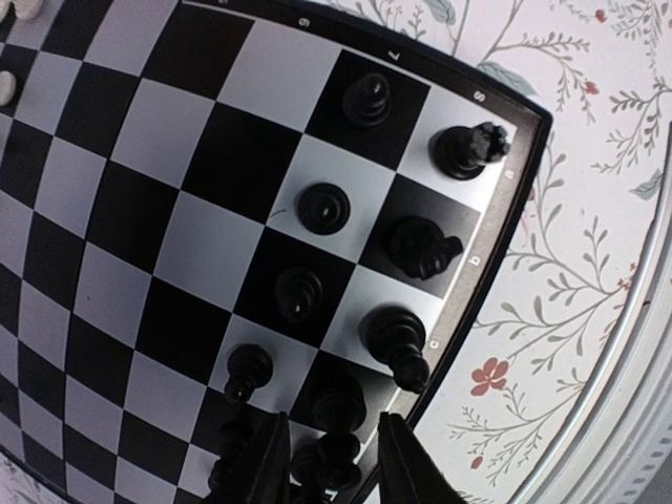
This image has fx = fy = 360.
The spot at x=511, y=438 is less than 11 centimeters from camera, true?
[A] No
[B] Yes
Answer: [A]
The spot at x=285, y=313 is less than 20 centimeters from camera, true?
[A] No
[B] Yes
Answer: [B]
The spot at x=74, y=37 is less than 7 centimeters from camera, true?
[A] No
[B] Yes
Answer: [A]
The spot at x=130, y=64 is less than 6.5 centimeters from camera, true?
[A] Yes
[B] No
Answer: [B]
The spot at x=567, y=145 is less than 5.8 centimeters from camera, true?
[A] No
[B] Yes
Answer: [A]
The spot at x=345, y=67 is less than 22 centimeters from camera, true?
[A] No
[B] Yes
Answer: [B]
